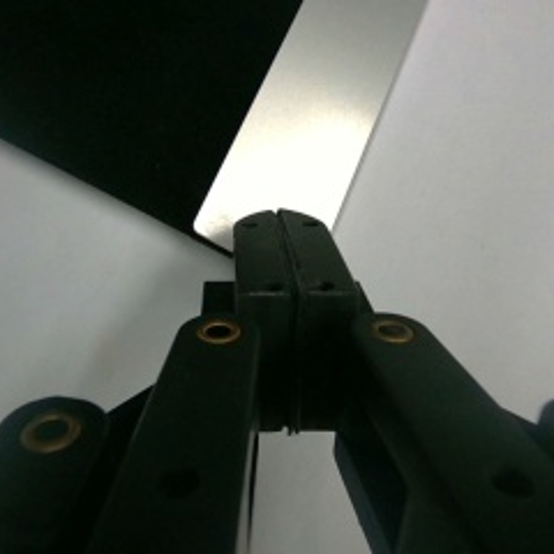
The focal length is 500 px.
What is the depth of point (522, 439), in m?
0.05
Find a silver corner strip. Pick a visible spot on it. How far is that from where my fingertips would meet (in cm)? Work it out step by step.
Where the fingertips would meet: at (264, 255), depth ≈ 10.8 cm
Silver corner strip: at (308, 116), depth ≈ 12.1 cm
Forward = object depth − fingertip depth = 12.1 − 10.8 = 1.3 cm
Right of the fingertips ≈ 1.1 cm
Down from the fingertips ≈ -3.4 cm
Straight-line distance = √(forward² + right² + down²) = √(1.3² + 1.1² + (-3.4)²) = 3.8 cm
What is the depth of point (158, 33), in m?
0.11
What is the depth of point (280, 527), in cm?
10.5
